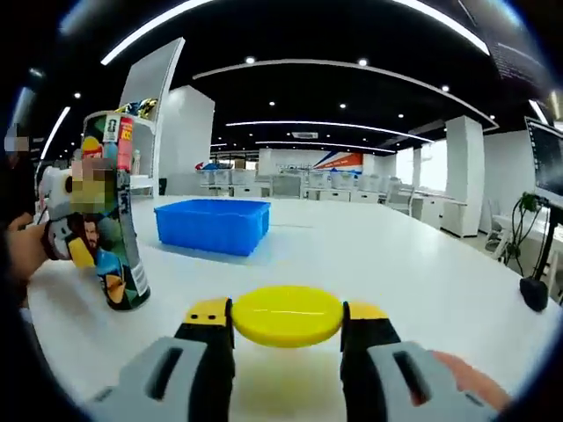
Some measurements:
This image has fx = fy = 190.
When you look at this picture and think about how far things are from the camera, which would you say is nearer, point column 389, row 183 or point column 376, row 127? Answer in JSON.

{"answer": "point column 389, row 183"}

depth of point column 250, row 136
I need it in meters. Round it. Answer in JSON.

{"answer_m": 5.2}

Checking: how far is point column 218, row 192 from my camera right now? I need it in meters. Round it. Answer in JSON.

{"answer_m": 2.7}

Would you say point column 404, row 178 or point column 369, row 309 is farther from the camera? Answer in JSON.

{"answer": "point column 404, row 178"}

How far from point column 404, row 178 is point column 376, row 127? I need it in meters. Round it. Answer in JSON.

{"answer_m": 2.0}

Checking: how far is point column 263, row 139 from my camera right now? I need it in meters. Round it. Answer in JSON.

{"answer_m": 5.2}

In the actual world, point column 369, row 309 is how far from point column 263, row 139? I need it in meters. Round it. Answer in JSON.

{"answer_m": 5.7}

